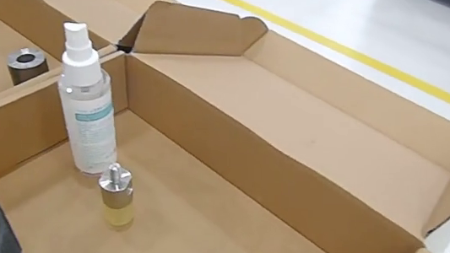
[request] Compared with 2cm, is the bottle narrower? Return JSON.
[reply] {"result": false}
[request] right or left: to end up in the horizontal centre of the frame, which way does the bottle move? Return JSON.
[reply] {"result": "right"}
